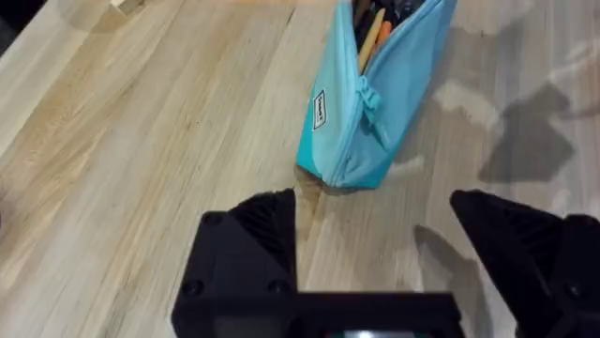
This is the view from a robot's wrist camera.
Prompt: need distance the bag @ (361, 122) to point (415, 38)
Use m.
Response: 0.075 meters.

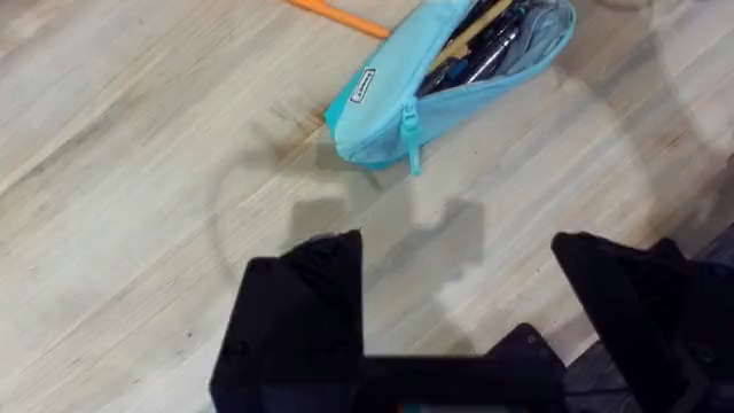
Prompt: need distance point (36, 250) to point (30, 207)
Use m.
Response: 0.041 meters.

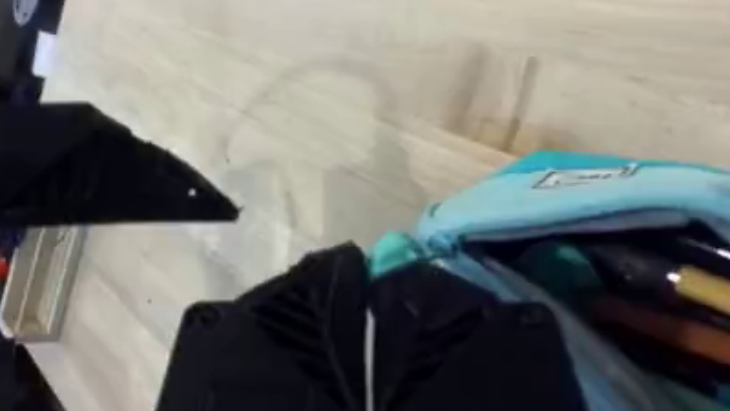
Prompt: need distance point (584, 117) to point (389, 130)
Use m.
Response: 0.113 meters.

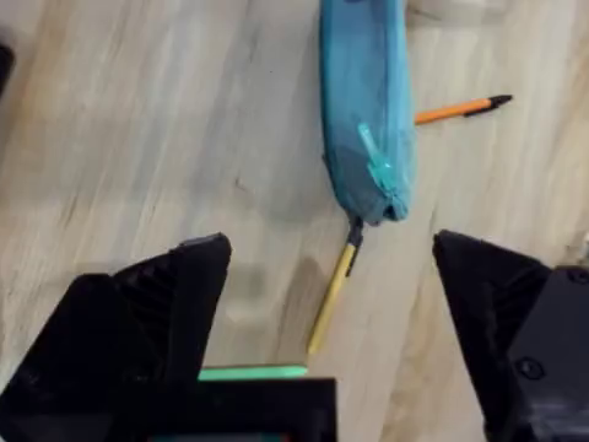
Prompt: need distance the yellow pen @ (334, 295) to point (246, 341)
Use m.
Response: 0.095 meters.

